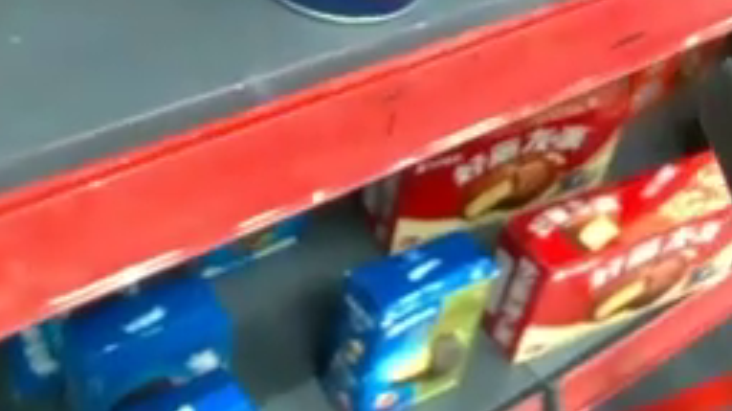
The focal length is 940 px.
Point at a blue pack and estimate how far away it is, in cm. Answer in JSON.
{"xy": [417, 297], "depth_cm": 60.2}
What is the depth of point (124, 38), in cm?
31.2
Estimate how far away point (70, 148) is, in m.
0.272
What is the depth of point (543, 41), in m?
0.360
